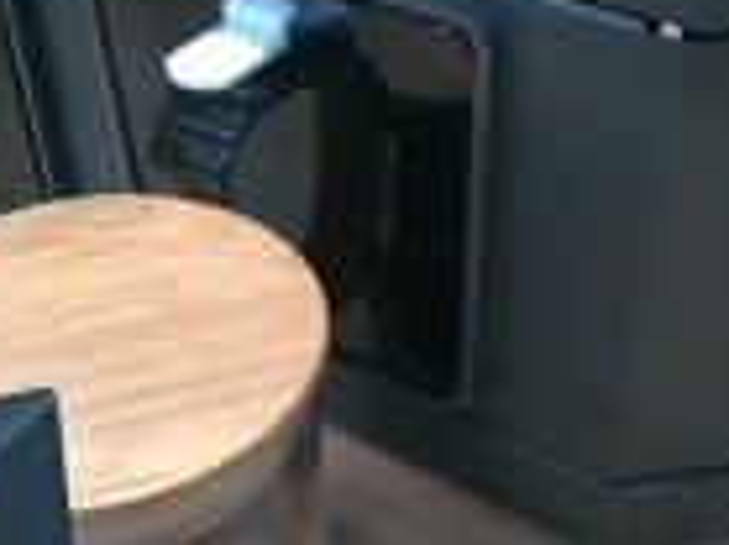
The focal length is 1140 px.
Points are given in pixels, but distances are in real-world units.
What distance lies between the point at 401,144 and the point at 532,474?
62mm

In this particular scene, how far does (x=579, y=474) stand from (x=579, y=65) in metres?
0.071

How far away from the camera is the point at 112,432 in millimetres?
128

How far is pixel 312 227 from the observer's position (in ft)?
0.624

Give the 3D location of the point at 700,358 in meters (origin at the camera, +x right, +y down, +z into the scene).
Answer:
(0.050, 0.013, 0.167)

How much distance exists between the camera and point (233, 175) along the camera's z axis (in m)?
0.175

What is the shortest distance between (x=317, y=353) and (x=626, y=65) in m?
0.052

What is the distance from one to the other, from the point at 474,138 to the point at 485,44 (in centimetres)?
1.4

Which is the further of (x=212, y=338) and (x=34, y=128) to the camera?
(x=34, y=128)

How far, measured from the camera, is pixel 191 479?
12.2cm

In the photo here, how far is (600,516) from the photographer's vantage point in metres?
0.189

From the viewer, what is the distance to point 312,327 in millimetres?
141

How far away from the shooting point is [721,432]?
0.177 m

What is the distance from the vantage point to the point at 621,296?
16.0cm

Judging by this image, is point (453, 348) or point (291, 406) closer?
point (291, 406)

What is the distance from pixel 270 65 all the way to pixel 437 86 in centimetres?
2.4

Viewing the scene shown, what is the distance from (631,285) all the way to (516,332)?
2.4 centimetres

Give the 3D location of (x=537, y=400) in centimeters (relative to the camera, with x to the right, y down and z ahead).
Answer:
(2.8, 2.1, 18.1)

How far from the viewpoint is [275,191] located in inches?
7.31

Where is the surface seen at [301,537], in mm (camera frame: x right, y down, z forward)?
(-8, 35, 148)
